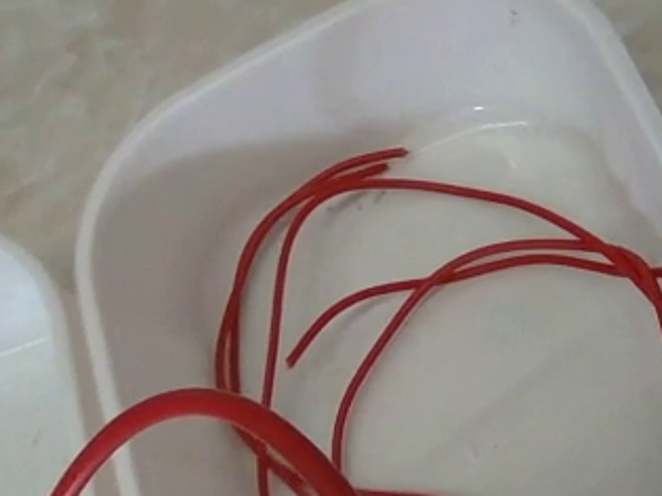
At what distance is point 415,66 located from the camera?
0.857ft

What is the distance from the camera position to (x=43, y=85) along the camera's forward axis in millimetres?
372

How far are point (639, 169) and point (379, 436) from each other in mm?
113

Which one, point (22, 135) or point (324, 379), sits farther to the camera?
point (22, 135)

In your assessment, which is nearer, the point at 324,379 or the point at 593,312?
the point at 593,312

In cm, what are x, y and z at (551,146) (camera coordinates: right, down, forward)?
(7.1, -3.3, 26.7)

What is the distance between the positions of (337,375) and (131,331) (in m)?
0.067

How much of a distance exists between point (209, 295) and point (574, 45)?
14.5 cm

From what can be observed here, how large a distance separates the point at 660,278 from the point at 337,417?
4.28 inches

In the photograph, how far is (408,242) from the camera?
0.279 meters

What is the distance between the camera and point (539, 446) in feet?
0.788

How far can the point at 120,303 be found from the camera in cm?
24.9

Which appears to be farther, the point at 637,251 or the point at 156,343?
the point at 156,343

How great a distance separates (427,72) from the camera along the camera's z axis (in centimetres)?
26.3

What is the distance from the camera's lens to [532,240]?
25.4 cm

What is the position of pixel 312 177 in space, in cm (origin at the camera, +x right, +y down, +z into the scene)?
(-0.6, -2.4, 29.5)

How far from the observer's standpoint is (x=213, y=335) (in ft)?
0.946
